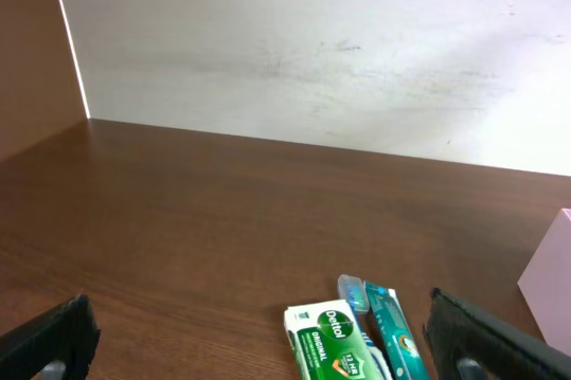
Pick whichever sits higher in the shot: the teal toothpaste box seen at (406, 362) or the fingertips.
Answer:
the fingertips
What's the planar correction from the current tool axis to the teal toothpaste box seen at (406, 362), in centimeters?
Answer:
10.3 to the right, 14.8 down
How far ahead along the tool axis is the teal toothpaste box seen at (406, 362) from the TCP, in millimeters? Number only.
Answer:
96
